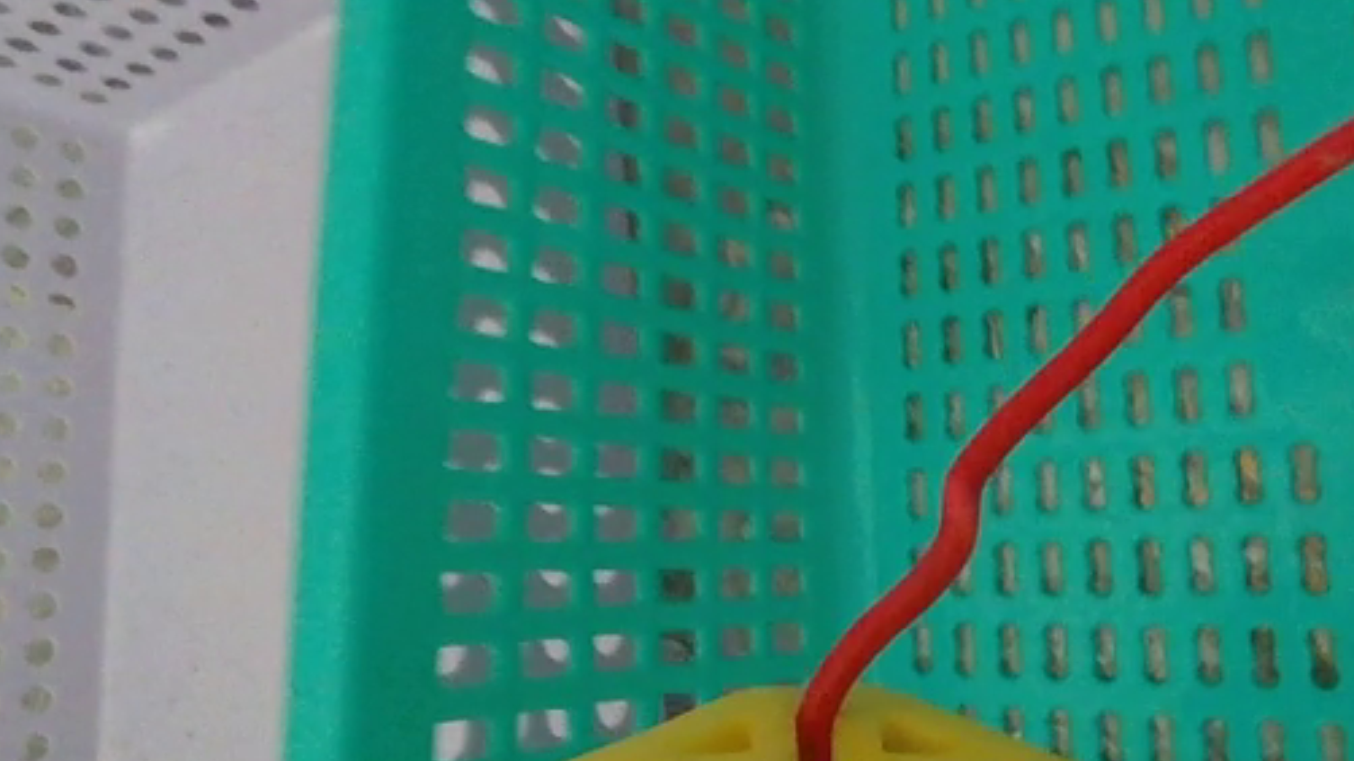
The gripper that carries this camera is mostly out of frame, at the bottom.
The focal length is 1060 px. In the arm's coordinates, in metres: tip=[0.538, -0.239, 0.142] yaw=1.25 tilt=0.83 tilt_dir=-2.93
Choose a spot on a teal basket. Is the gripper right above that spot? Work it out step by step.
Teal basket: pixel (797, 44)
Going straight down, the gripper lands at: (1127, 678)
Error right in the picture ≈ -0.058 m
Error up in the picture ≈ 0.133 m
Picture right, in the arm's axes = (cos(yaw), sin(yaw)) = (cos(1.25), sin(1.25)) = (0.315, 0.949)
Picture up, in the arm's axes = (-sin(yaw), cos(yaw)) = (-0.949, 0.315)
Move = error right × picture right + error up × picture up = -0.058 × (0.315, 0.949) + 0.133 × (-0.949, 0.315) = (-0.144, -0.013) m
Goal = tip + move = (0.538, -0.239) + (-0.144, -0.013) = (0.394, -0.252) m
Length of the move = √((-0.144)² + (-0.013)²) = 0.145 m
Lined up (within 0.02 m)? 0.145 ≥ 0.02, so no
